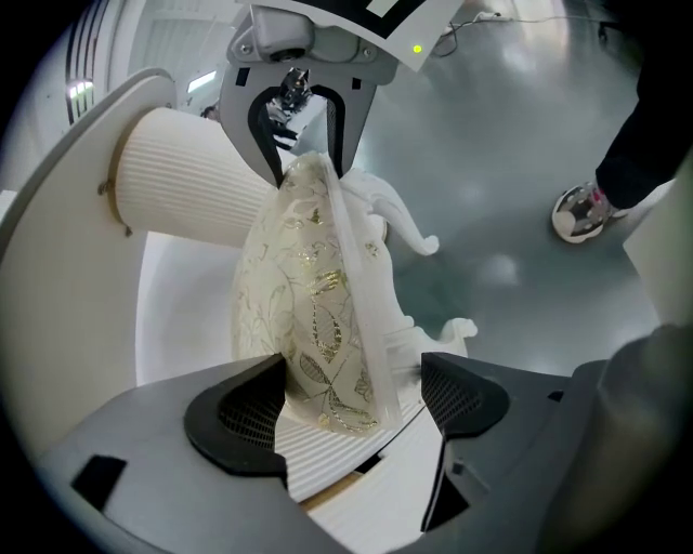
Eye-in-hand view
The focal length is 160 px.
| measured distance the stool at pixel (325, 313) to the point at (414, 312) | 39.4 cm |
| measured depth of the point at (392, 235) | 50.6 cm |
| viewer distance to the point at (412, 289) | 43.1 cm |
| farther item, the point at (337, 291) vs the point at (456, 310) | the point at (456, 310) |
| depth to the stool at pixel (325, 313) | 7.6 cm |
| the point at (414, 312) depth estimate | 41.6 cm |
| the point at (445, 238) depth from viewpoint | 37.9 cm |
